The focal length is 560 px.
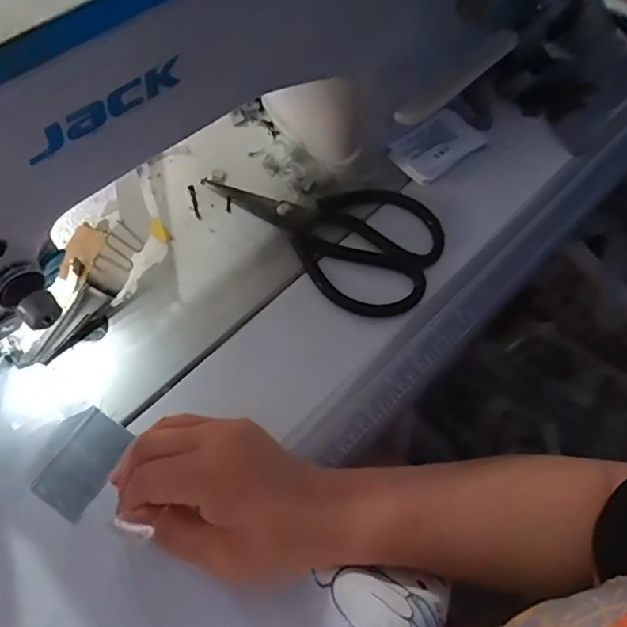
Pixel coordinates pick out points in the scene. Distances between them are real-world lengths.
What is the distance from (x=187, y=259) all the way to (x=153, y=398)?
0.107 m

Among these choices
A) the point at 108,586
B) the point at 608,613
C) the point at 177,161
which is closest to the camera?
the point at 608,613

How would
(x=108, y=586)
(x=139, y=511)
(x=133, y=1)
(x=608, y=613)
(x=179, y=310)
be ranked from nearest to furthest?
(x=133, y=1)
(x=608, y=613)
(x=139, y=511)
(x=108, y=586)
(x=179, y=310)

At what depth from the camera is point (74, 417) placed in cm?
35.5

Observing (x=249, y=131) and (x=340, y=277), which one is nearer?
(x=340, y=277)

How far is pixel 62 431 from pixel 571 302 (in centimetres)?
55.7

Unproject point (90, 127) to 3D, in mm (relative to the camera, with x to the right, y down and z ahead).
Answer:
(-95, -79, 236)

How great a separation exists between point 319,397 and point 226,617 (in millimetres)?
143

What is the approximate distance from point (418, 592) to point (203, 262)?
265 mm

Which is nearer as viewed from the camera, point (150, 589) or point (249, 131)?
point (150, 589)

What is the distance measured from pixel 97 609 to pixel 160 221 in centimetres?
26.3

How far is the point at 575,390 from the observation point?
66.2 centimetres

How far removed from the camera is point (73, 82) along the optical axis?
0.721ft

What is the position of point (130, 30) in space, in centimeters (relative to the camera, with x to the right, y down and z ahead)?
(-7.3, -11.3, 22.2)

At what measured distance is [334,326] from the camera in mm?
388

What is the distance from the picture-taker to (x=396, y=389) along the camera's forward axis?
1.266 feet

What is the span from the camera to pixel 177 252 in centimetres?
41.7

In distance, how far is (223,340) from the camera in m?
0.391

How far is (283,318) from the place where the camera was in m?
0.393

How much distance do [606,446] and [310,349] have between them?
0.660 meters

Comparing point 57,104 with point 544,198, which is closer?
point 57,104

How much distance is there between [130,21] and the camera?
0.220 metres

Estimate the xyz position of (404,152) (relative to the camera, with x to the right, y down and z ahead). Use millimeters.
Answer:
(73, -129, 444)
